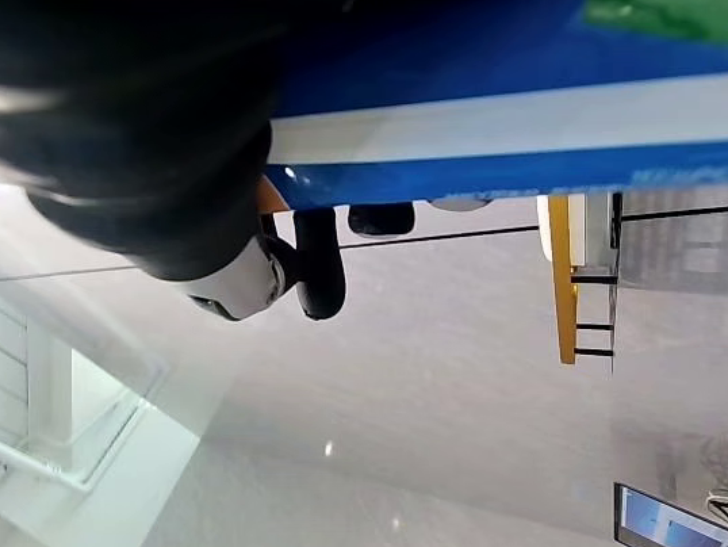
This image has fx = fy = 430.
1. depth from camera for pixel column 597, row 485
959 mm
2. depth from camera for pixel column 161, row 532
1436 mm
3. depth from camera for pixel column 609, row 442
846 mm
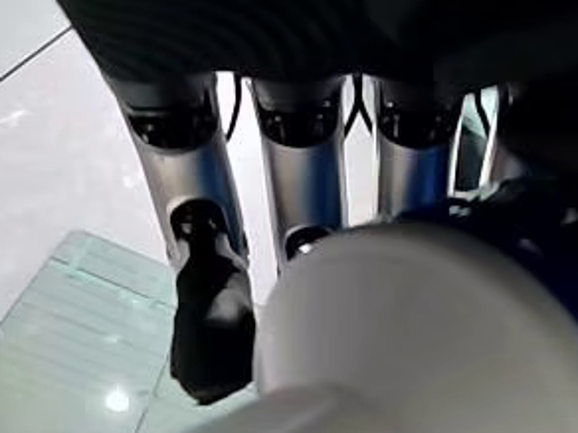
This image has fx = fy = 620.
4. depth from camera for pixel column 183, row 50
76 mm
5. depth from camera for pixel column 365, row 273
73 mm
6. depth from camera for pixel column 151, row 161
142 mm
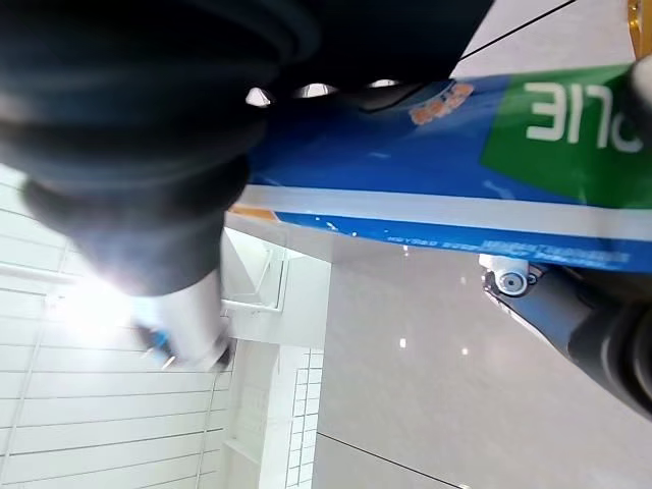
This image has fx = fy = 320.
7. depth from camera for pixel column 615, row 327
243 mm
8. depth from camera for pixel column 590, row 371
268 mm
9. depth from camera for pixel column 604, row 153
109 mm
